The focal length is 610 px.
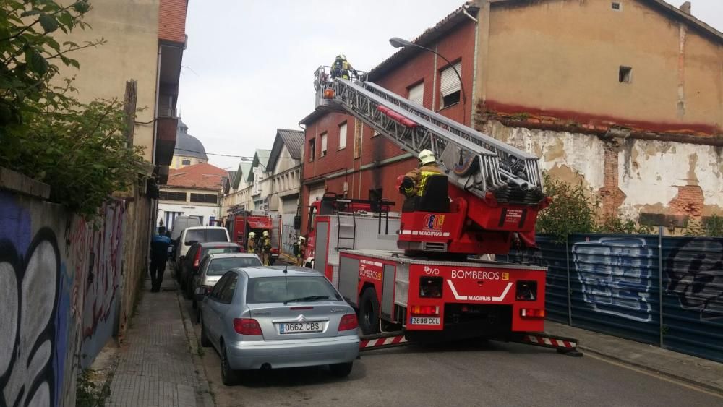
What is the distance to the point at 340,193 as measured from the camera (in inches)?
1166

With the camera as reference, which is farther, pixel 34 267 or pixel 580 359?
pixel 580 359

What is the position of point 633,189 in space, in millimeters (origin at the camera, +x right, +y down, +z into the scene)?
(8049, -406, 17969)

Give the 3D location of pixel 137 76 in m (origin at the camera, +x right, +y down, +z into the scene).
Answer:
(-6.92, -3.90, 18.73)

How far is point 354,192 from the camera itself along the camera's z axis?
27500 mm

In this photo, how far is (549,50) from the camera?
1794cm

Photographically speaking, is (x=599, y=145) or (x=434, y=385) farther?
(x=599, y=145)

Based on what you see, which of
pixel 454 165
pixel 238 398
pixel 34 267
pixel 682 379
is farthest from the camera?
pixel 454 165

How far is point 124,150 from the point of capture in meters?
4.85

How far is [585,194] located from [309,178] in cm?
2102

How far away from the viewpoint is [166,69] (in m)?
22.1

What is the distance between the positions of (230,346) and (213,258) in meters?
6.73

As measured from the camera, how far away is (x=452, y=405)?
6.73 meters

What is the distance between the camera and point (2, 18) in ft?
8.41

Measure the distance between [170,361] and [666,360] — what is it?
7535 millimetres

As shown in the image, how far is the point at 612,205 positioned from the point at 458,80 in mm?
5802

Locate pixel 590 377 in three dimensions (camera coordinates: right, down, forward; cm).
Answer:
(315, 240, 836)

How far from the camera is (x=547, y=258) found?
13.5 m

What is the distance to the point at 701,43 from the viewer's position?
63.8 feet

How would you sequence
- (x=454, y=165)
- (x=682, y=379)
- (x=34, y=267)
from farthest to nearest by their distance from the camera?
(x=454, y=165) → (x=682, y=379) → (x=34, y=267)

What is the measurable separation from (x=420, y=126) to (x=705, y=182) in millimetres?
10472

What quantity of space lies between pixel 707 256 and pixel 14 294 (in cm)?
963

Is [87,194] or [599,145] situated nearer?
[87,194]
